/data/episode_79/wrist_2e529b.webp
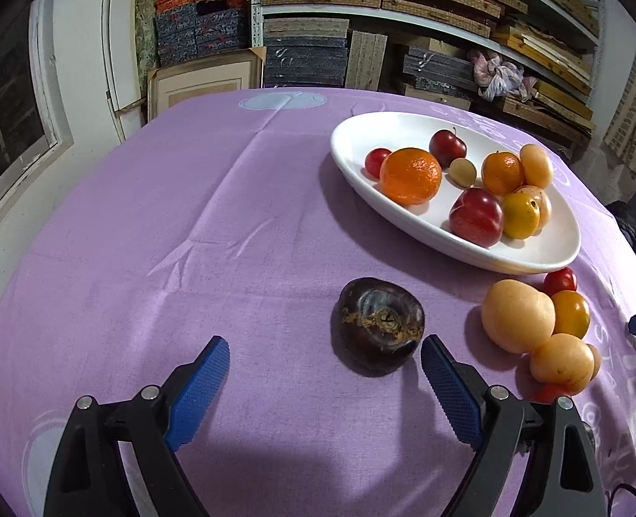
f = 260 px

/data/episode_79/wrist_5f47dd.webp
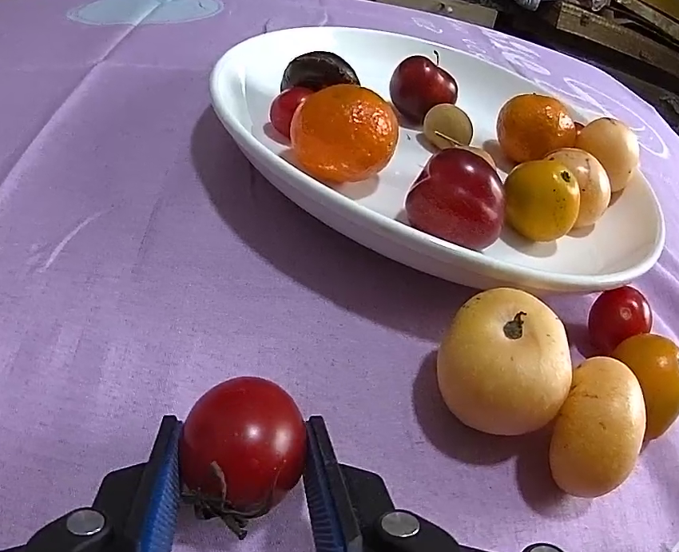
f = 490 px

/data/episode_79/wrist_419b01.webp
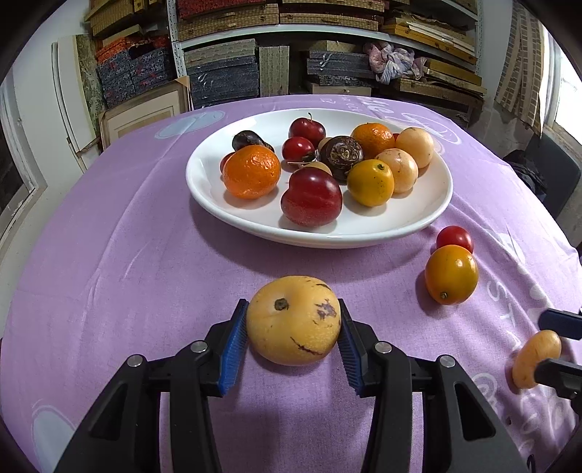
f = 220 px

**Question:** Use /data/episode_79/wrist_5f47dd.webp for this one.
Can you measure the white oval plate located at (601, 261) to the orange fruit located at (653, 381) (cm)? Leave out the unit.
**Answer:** 9.0

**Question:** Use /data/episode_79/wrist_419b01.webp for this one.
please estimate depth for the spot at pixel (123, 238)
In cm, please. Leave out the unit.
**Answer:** 17.8

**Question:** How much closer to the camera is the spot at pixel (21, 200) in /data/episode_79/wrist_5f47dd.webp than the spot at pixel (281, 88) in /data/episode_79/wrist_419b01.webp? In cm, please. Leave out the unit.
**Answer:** 85.0

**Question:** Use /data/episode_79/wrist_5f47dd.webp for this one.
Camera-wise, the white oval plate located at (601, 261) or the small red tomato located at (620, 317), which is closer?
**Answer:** small red tomato

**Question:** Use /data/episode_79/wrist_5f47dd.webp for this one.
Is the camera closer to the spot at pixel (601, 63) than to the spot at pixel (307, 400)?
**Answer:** No.

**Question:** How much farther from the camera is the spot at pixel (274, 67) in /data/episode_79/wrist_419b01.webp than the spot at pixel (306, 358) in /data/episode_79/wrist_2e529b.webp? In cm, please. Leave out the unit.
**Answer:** 80.6

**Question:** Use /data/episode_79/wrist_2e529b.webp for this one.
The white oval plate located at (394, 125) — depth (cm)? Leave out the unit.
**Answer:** 27.6

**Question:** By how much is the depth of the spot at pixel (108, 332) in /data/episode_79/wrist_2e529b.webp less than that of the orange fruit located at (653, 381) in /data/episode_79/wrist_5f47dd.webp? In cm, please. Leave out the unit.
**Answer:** 2.4

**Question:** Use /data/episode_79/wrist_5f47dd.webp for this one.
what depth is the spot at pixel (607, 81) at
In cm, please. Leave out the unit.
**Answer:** 62.2

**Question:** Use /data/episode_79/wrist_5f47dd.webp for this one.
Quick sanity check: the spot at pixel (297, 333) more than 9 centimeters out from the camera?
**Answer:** Yes.

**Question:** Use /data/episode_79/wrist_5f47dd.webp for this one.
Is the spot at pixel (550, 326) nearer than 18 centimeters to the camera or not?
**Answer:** Yes.

